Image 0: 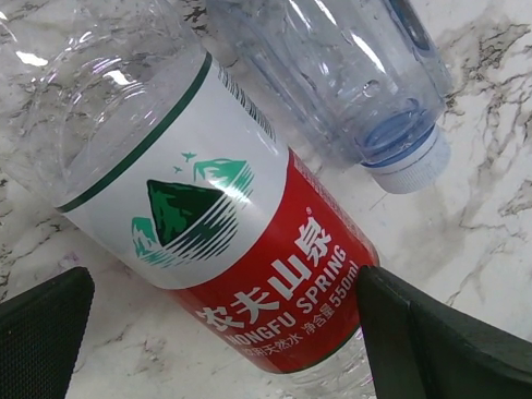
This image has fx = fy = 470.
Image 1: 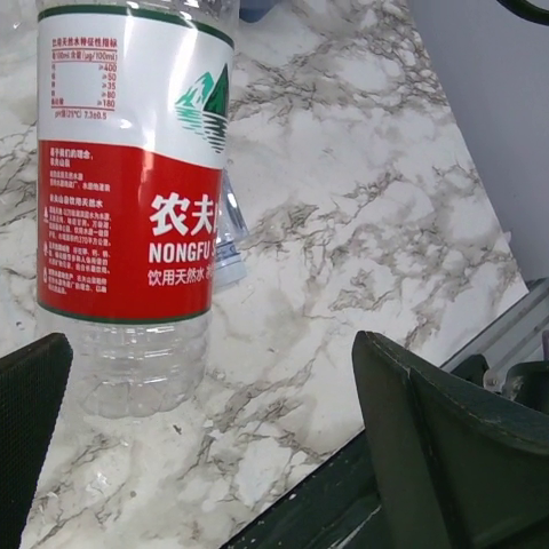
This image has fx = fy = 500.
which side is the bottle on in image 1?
left
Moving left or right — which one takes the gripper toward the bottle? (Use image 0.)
left
